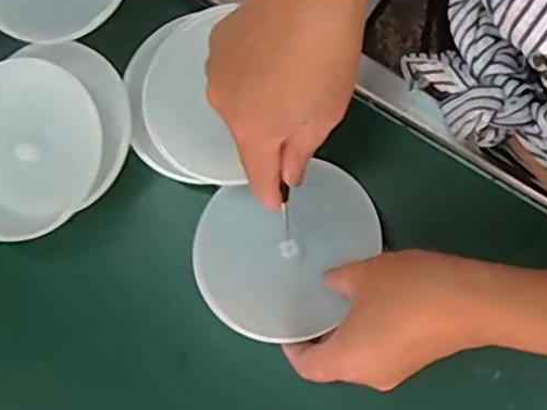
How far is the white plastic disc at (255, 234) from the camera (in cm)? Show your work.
Edges: (191, 250), (382, 250)
Real size: about 11.8 cm
Size in pixels = 382 - 191 = 191 px
Focal length: about 660 px
Distance = focal length * real size / size in pixels = 660 * 11.8 / 191 = 40.8 cm
